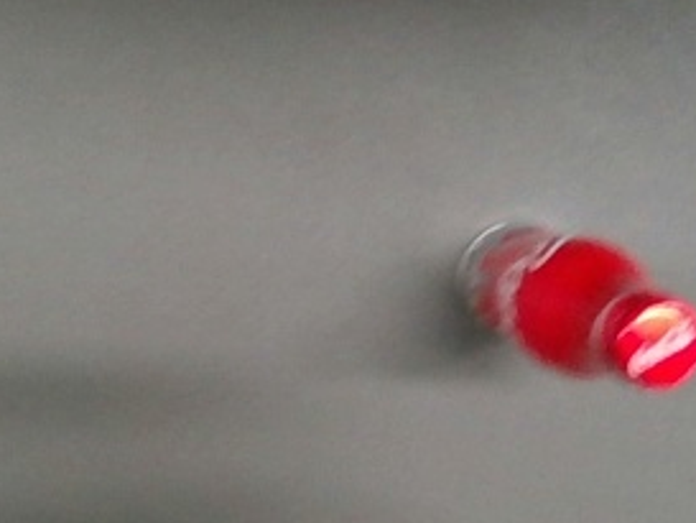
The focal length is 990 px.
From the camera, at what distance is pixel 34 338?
44.3 cm

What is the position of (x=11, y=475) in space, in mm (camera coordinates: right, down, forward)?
(-157, 100, 447)

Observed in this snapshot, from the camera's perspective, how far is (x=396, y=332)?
1.508ft

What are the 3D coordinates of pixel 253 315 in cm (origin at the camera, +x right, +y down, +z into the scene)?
(-4.4, 2.5, 45.2)

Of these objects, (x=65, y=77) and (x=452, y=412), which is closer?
(x=65, y=77)

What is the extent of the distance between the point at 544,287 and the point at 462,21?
15.6cm

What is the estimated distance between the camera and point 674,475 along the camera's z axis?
1.574 feet

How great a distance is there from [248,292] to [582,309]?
0.177m

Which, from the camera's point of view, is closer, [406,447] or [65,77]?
[65,77]

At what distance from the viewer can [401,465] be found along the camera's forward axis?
465 mm

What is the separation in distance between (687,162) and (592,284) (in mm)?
164

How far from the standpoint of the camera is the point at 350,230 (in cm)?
45.4

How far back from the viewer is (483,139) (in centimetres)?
45.6

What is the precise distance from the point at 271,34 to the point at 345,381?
0.524ft

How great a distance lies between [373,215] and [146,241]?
0.339 feet

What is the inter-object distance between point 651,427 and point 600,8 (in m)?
0.198

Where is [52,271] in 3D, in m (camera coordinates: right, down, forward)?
(-0.134, 0.005, 0.442)

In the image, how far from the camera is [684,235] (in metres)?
0.469

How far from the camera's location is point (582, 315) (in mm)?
322

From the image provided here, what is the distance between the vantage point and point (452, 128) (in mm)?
454
